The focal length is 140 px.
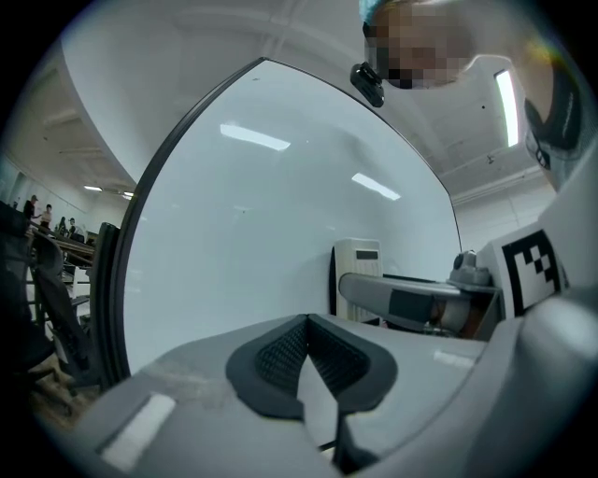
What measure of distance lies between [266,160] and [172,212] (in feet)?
0.433

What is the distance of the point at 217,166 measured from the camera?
5.59 inches

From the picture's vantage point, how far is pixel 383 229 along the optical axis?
10.12 inches

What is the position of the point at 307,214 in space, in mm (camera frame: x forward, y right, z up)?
(187, 7, 36)

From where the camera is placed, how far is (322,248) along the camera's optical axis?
188 millimetres

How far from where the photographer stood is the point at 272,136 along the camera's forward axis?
0.604 ft

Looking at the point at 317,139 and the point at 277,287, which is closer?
the point at 277,287

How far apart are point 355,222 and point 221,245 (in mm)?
196

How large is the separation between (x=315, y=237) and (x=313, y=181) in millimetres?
86

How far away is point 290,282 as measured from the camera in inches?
6.34

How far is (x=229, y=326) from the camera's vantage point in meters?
0.123

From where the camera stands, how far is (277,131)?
190mm

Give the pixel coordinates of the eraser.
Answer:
(360, 272)

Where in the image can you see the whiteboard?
[272,234]

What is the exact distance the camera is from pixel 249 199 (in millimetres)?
156

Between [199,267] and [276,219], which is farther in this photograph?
[276,219]

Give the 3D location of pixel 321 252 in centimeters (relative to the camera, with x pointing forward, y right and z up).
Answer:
(18.7, 2.6, -1.6)

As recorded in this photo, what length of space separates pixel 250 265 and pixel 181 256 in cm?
7.2

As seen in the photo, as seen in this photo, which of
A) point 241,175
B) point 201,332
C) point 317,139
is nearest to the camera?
point 201,332
